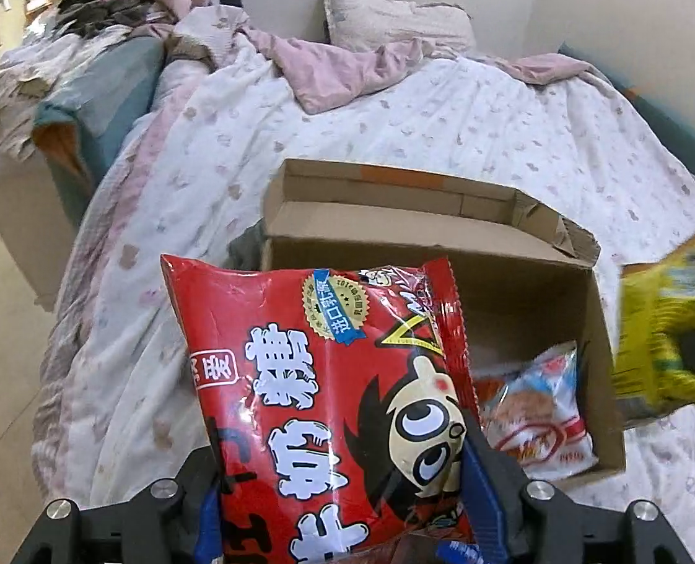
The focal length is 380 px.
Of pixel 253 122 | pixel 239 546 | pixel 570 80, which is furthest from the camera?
pixel 570 80

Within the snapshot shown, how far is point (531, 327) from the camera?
1.209ft

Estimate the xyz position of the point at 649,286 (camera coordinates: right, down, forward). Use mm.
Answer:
(147, -2, 144)

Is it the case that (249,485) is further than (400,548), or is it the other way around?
(400,548)

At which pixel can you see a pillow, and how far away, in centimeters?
(399, 20), 121.4 centimeters

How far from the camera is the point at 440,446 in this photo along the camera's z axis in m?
0.10

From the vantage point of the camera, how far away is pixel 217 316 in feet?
0.31

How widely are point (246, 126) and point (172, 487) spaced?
1.895 ft

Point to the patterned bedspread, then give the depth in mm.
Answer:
[411,125], 678 mm

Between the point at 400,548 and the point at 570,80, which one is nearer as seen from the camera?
the point at 400,548

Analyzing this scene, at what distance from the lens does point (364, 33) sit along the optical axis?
3.835ft

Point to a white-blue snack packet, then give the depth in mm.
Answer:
(541,410), 269 mm

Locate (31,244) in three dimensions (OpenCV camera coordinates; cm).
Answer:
(-69.5, -10.4, 62.9)

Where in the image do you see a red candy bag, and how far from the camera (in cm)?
(324, 392), 9.6 cm

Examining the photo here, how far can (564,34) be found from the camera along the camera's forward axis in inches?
46.77

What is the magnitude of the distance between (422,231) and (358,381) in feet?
0.79

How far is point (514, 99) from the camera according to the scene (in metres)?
0.86

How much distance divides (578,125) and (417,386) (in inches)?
41.01

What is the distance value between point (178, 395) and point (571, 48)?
1.76m

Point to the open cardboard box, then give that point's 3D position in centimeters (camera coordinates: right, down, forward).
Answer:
(535,286), at (17.2, 0.2, 32.2)

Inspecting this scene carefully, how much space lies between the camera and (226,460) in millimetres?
79

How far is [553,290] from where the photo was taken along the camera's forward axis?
326mm
